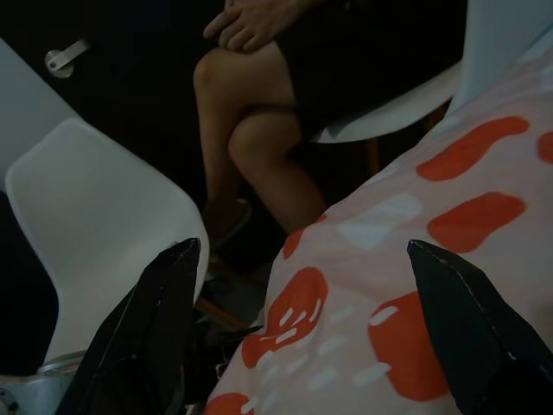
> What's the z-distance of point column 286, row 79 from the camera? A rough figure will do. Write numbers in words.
Six hundred one millimetres.
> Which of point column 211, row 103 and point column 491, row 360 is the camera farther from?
Point column 211, row 103.
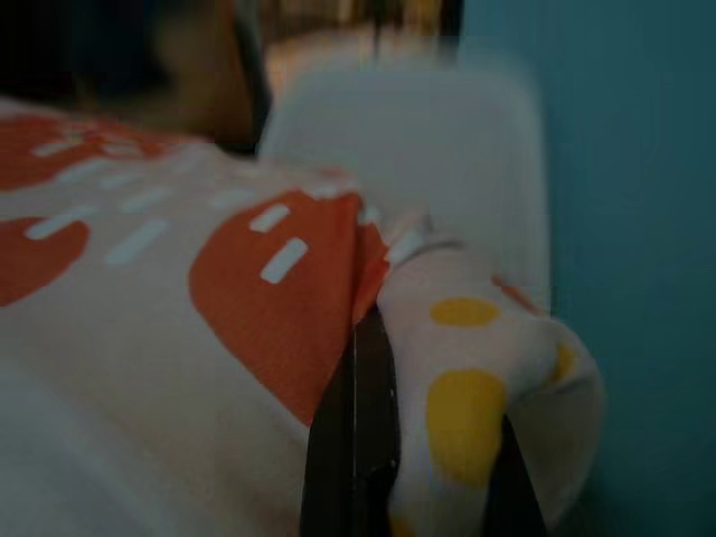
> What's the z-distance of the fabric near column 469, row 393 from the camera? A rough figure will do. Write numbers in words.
Sixty-two millimetres.
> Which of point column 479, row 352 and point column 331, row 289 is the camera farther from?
Point column 331, row 289.
